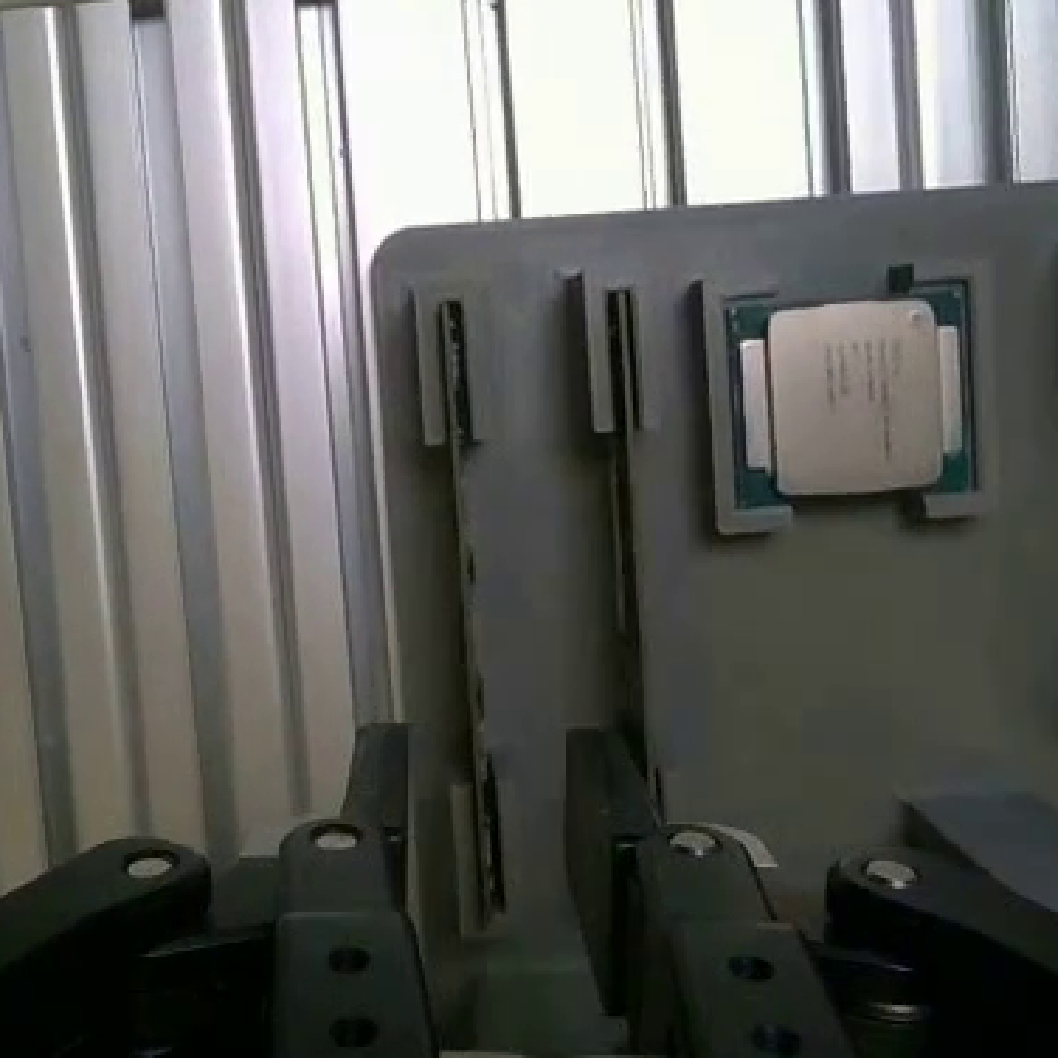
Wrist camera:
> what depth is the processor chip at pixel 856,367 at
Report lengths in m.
0.243 m.
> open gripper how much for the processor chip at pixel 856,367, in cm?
3.8 cm.
